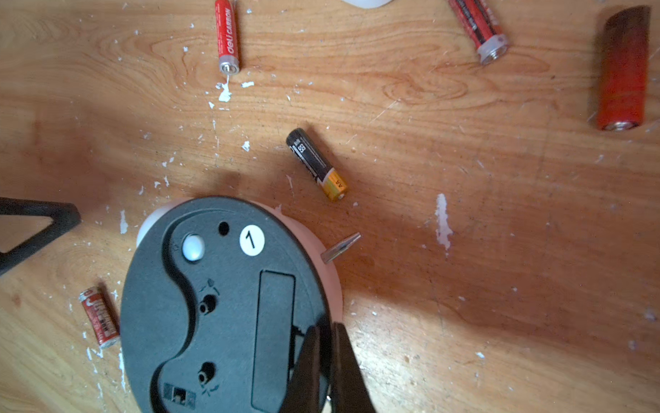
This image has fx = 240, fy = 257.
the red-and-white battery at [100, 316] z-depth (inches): 8
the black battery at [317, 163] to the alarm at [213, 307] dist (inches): 3
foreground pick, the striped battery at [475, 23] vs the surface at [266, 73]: striped battery at [475, 23]
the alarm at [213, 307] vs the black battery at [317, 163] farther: black battery
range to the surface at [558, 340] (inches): 5
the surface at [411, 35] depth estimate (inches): 6
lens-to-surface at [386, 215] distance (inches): 6
